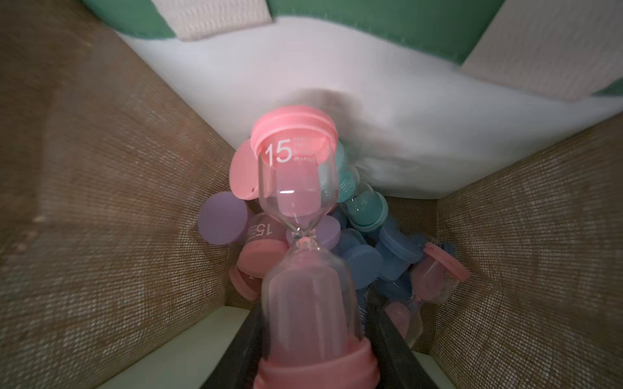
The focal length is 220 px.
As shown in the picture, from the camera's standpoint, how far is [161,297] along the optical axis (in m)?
0.147

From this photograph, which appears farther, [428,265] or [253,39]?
[428,265]

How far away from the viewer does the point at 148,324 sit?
137 millimetres

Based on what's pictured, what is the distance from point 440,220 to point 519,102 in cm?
19.5

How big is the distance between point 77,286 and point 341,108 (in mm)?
144

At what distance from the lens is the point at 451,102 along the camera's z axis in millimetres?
91

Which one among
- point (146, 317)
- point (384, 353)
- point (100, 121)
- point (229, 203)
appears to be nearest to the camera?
point (384, 353)

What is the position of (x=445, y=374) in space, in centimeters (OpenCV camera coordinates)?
(10.9, 14.3, 18.3)

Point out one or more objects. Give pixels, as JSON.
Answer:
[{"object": "hourglass", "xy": [303, 208]}]

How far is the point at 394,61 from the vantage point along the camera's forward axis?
3.09 inches

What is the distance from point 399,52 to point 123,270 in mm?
165

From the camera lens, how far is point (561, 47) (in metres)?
0.063

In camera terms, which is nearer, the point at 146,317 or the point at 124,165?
the point at 124,165

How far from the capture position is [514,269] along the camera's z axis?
0.146 m

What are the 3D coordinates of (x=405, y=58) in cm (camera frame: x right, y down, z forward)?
(3.1, -4.4, 7.7)

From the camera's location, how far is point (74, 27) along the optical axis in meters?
0.076

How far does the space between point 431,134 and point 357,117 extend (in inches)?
1.62

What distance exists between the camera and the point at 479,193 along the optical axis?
0.181 metres
